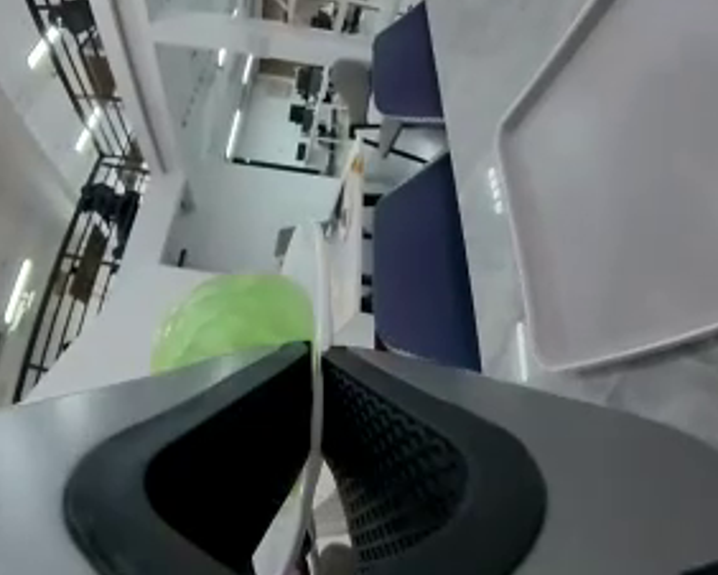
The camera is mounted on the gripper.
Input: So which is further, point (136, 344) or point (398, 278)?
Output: Point (136, 344).
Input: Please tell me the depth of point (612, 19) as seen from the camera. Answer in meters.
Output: Approximately 0.2m.
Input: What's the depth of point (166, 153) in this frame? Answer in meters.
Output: Approximately 4.0m.
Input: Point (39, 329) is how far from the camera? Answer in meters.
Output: Approximately 3.7m.
